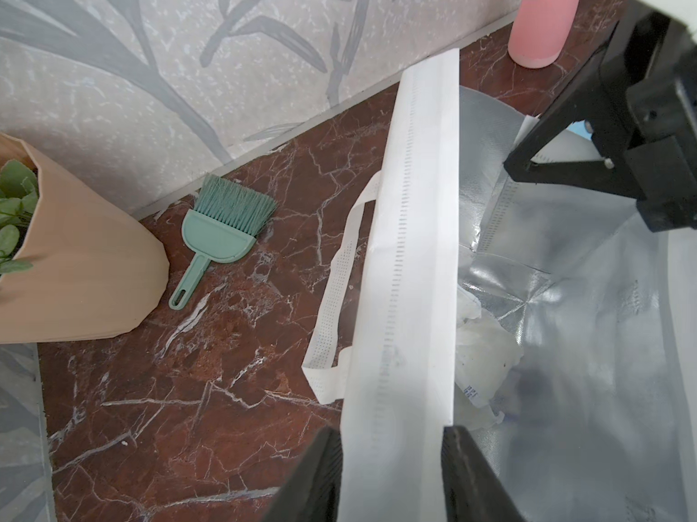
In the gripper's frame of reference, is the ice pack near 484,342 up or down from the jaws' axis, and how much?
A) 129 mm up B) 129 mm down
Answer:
B
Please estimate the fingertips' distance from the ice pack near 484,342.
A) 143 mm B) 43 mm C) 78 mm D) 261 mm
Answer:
D
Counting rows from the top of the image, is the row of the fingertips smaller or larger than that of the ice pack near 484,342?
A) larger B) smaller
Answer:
A
